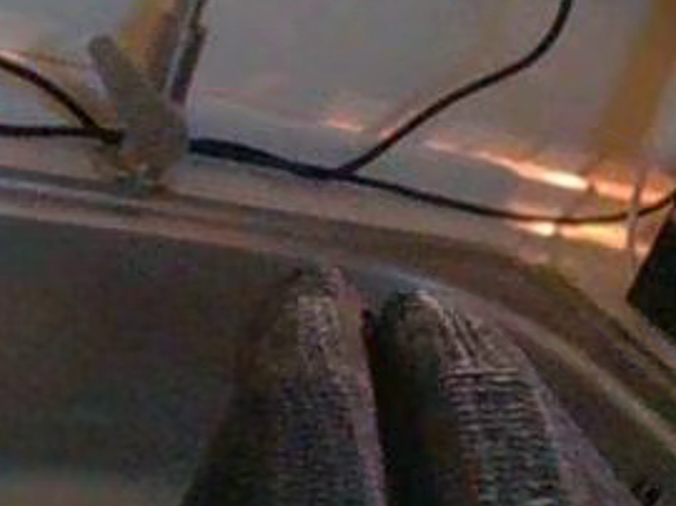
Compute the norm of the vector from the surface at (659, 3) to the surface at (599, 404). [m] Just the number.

0.279

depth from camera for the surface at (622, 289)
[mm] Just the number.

630

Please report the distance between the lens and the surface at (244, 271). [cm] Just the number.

50.9

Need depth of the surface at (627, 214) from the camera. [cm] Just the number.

69.6

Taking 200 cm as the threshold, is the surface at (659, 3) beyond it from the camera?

No

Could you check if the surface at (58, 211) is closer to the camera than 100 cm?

Yes

